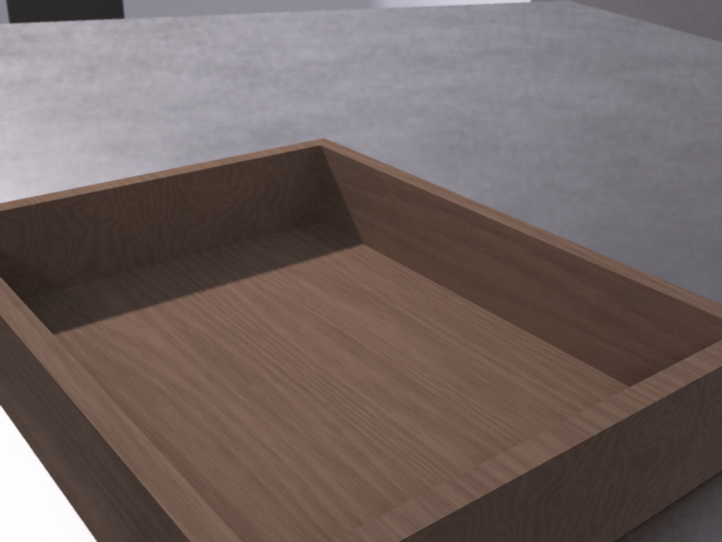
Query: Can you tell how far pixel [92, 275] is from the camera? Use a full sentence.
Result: The distance from the camera to pixel [92, 275] is 30.5 cm.
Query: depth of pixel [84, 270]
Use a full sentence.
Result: The camera depth at pixel [84, 270] is 30.2 cm.
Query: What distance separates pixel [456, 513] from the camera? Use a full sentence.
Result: The distance between the lens and pixel [456, 513] is 15.6 cm.
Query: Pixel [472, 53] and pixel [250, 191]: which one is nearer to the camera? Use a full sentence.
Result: Between pixel [472, 53] and pixel [250, 191], the one that comes first in depth is pixel [250, 191].
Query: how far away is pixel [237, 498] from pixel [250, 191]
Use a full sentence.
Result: The Euclidean distance from pixel [250, 191] to pixel [237, 498] measures 15.2 cm.
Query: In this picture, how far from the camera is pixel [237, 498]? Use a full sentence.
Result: The camera depth at pixel [237, 498] is 20.5 cm.
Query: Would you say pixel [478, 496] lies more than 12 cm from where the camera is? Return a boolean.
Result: true
